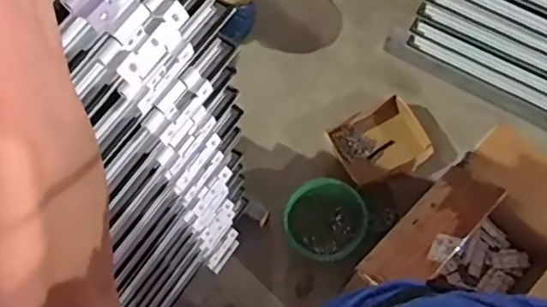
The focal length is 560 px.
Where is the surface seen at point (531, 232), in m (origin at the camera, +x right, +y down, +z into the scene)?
(0.654, 0.201, 1.413)

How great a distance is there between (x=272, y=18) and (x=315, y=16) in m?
0.143

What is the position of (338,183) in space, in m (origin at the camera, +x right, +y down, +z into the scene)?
(0.175, 0.080, 1.506)

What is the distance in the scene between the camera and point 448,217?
1.337 metres

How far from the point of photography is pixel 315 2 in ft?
5.704

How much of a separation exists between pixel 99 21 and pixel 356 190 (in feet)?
3.668

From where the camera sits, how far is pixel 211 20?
0.719m

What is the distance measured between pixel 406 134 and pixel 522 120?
0.363 meters

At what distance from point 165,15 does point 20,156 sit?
1.109ft

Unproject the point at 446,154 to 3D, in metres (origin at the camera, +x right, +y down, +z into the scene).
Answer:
(0.498, 0.004, 1.605)

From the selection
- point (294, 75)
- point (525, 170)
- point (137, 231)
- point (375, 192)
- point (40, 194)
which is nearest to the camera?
point (40, 194)

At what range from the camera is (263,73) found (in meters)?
1.667

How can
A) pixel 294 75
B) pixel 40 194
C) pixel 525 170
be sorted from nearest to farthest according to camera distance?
pixel 40 194, pixel 525 170, pixel 294 75

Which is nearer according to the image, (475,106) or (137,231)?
(137,231)

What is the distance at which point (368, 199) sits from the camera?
1.514 metres

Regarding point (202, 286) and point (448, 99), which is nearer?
point (202, 286)

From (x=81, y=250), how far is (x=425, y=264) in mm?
1124

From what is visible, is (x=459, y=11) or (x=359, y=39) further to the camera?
(x=359, y=39)

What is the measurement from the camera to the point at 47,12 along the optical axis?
0.911 ft

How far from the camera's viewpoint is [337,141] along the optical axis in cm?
160.4

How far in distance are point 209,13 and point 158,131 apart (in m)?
0.167

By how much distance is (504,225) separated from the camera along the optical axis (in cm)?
148.4

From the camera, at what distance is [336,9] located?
69.79 inches
